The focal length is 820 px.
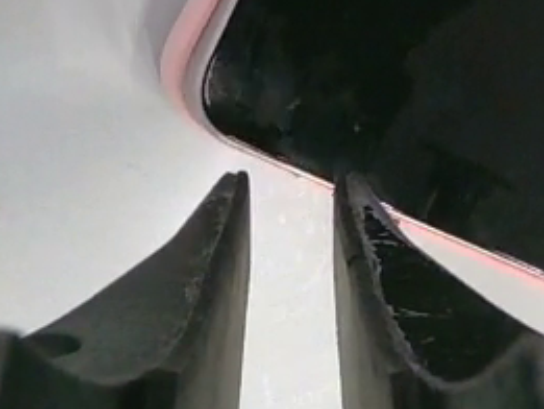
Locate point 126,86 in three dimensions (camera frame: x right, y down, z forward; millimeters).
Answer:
(-31, -25, 170)

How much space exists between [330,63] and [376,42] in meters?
0.01

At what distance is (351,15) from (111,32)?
5.0 cm

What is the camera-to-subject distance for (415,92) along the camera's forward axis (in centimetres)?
18.0

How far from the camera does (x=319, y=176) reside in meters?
0.18

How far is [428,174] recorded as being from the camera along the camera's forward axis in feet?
0.62

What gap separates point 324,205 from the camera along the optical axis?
19.7cm

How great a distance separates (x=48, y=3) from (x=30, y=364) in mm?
130

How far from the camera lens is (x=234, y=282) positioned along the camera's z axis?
5.09 inches

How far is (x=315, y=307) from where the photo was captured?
0.681 ft

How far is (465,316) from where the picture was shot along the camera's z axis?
3.42 inches

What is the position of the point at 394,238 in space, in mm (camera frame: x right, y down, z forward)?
(17, 4, 112)

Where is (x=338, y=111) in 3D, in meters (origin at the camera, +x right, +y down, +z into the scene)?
(0.014, -0.020, 0.174)

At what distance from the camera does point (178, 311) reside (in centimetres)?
9.0

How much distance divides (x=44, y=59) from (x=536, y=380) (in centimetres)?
14.1

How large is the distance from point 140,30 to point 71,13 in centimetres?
1.4

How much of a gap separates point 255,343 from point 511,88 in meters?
0.09

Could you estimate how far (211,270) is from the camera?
0.335 ft
